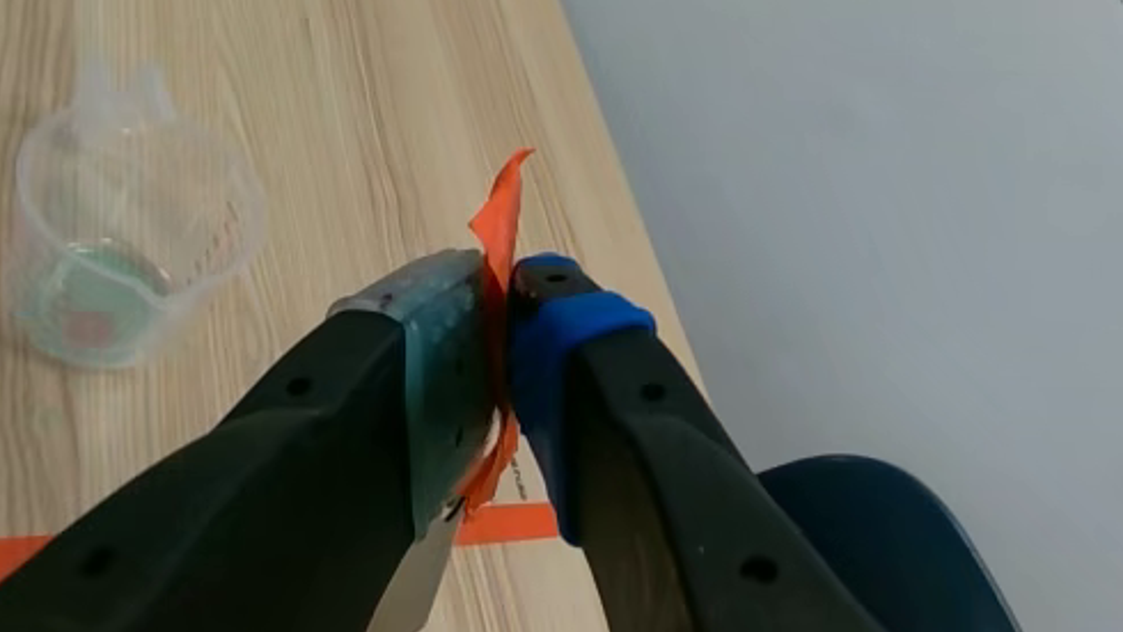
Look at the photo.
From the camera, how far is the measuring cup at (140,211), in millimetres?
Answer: Approx. 413 mm
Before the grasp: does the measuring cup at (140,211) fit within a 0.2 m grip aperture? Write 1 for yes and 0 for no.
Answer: 1
